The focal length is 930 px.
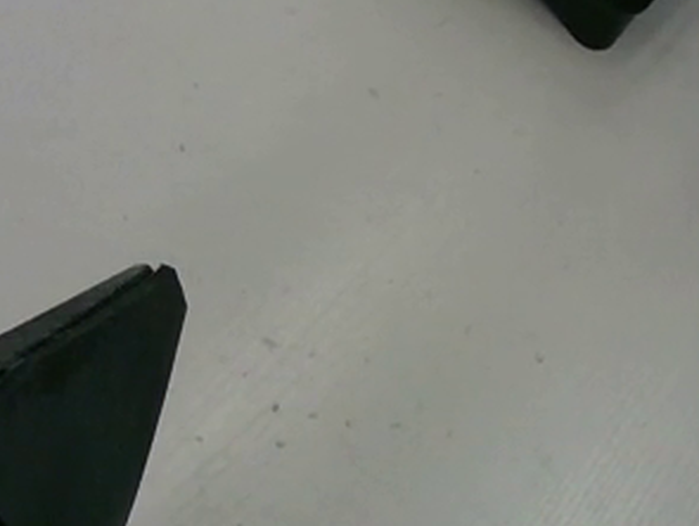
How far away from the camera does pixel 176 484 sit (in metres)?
0.395

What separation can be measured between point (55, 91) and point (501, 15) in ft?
0.779

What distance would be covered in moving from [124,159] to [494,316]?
0.188m

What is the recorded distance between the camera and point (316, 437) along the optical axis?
40.8 cm

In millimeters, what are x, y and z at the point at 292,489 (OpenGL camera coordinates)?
(-22, -92, -399)

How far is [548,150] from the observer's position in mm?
479

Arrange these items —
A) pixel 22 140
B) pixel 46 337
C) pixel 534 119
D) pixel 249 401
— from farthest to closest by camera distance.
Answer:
pixel 534 119 → pixel 22 140 → pixel 249 401 → pixel 46 337

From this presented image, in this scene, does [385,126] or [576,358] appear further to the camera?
[385,126]

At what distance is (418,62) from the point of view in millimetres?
490

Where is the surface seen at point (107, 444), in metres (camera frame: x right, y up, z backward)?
(-0.030, -0.023, -0.126)

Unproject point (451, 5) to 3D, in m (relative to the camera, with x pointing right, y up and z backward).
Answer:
(0.057, 0.145, -0.508)

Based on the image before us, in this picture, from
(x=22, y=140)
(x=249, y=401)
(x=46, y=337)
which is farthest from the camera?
(x=22, y=140)

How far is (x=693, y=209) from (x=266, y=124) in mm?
228

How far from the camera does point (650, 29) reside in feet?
1.708

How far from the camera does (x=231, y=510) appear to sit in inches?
15.50

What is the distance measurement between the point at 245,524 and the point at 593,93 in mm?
285

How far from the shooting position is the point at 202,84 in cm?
46.9

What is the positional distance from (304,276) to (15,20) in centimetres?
19.4

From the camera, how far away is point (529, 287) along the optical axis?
0.446 meters

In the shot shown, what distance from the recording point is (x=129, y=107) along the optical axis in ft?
1.506

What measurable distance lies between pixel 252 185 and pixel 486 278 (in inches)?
4.75

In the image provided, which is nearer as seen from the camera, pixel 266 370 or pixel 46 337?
pixel 46 337

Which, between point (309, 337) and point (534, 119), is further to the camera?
point (534, 119)
